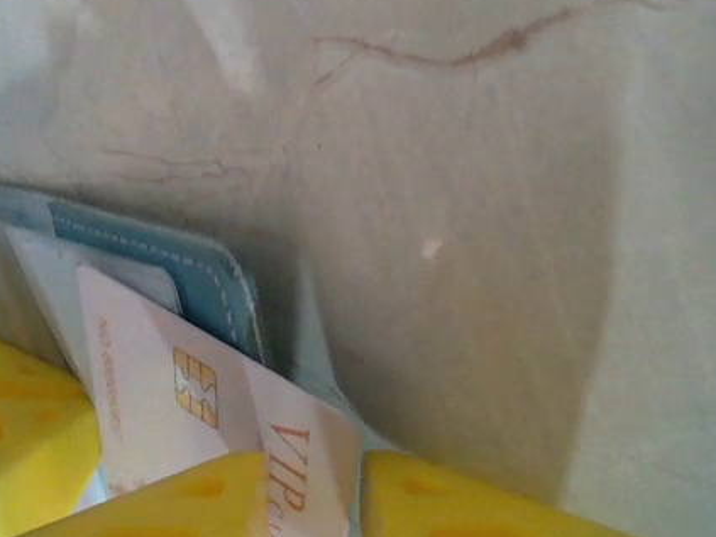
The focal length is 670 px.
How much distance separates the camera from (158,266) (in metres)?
0.100

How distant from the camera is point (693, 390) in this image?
0.066 m

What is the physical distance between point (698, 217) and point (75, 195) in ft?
0.348

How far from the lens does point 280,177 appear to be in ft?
0.289

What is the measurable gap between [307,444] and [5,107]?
0.093 meters

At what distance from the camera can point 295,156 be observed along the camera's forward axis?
0.085 metres

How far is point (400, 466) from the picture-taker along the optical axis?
0.085m

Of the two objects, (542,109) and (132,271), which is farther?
(132,271)

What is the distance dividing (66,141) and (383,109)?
0.072 meters

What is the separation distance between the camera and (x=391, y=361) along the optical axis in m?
0.090

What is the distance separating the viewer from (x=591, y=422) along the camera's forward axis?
7.5cm

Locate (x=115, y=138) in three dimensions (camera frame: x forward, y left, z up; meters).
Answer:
(0.108, 0.041, 0.022)

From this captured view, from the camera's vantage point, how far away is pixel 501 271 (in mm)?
74

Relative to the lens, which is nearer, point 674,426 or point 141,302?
point 674,426

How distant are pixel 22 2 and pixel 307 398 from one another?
84mm

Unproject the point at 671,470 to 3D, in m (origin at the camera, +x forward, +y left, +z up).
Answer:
(0.071, -0.032, -0.020)

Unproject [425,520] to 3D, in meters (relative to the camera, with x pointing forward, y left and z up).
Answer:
(0.072, -0.007, -0.026)

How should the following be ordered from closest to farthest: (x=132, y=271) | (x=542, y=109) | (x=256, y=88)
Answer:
1. (x=542, y=109)
2. (x=256, y=88)
3. (x=132, y=271)

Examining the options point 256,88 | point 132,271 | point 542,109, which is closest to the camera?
point 542,109

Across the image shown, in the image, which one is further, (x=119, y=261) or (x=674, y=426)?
(x=119, y=261)

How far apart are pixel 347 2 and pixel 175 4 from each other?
0.029 metres

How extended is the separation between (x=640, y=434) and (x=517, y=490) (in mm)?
20

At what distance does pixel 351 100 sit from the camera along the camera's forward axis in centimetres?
7.6
